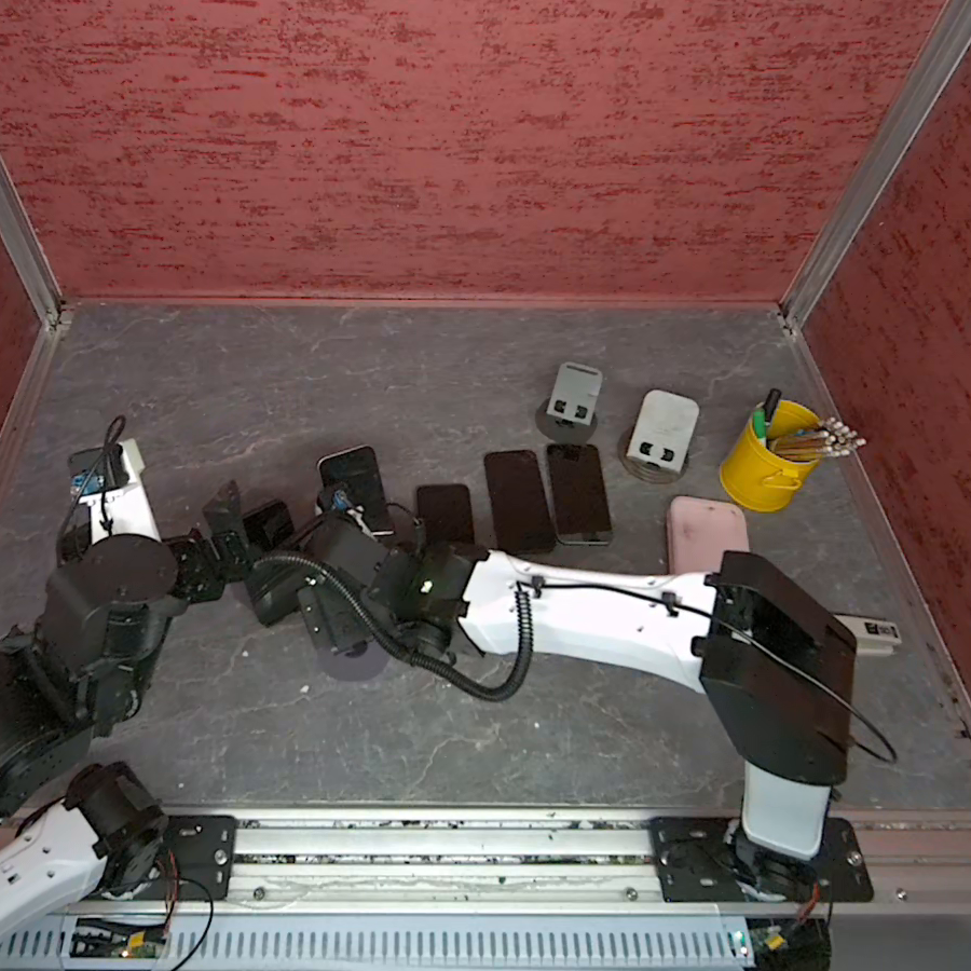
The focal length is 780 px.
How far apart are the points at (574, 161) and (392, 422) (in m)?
0.43
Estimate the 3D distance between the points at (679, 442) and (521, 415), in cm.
21.6
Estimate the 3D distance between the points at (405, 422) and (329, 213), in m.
0.32
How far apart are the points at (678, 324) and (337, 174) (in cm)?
57.6
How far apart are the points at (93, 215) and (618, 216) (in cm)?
76.2
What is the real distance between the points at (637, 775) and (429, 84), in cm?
81.8
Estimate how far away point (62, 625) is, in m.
0.46
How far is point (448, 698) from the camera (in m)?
0.86
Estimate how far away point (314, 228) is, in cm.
115.0
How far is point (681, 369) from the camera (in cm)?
116.1
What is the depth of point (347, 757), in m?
0.82
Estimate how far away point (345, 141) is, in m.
1.03
